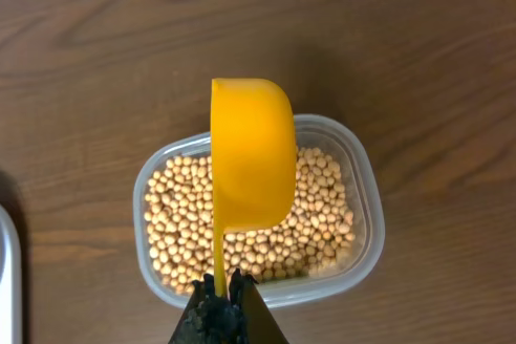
Prompt: TCP to the bowl seen at [321, 132], side/vertical/depth components, in centimeters?
Response: 7 cm to the right, 1 cm up and 15 cm forward

Prompt: In 3D, how far are the fingertips from the yellow scoop seen at [254, 152], in centimeters?
Response: 5 cm

